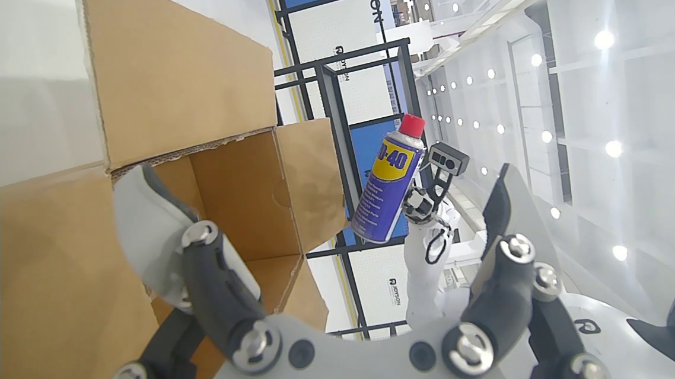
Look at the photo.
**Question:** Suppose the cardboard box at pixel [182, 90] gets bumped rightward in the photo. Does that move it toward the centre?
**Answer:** yes

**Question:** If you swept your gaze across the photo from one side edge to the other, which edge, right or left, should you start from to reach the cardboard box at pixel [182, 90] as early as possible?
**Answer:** left

